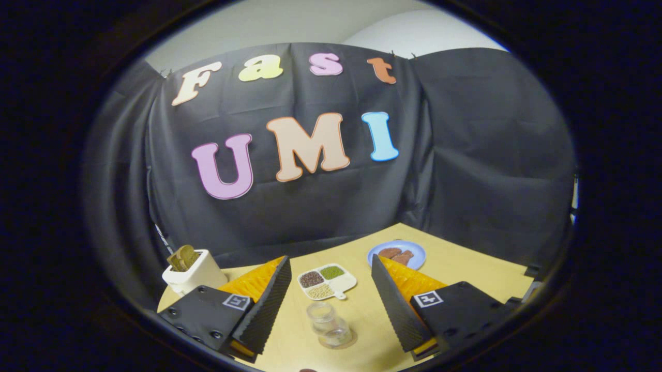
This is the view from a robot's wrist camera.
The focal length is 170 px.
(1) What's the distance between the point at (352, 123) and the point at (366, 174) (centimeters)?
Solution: Just about 29.7 cm.
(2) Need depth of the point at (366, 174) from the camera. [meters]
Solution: It's 0.799 m away.
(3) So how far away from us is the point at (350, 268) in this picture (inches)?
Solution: Roughly 19.4 in from the viewpoint.
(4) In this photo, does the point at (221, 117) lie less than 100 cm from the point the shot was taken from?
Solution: Yes.
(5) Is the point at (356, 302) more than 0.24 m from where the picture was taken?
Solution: Yes.
